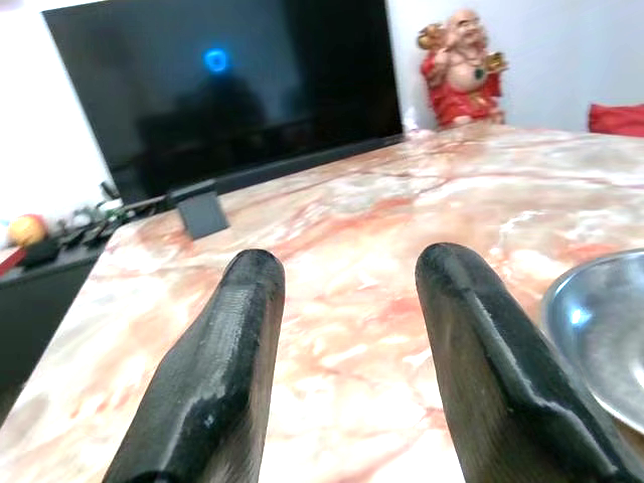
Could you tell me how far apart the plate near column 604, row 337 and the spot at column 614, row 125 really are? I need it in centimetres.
~96.0 cm
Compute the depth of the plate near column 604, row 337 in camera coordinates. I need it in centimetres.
Approximately 26.7 cm.
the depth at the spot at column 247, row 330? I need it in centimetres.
About 6.9 cm from the camera.
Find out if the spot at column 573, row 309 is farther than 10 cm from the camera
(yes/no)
yes
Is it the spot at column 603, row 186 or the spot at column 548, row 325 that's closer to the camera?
Should be the spot at column 548, row 325.
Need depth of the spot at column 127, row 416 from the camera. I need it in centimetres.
31.5 cm.
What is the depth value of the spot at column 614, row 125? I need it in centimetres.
The depth is 99.2 cm.
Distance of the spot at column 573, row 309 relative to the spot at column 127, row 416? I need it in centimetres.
Somewhere around 34.0 cm.
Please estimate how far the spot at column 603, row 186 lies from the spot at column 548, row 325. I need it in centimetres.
33.6 cm or so.
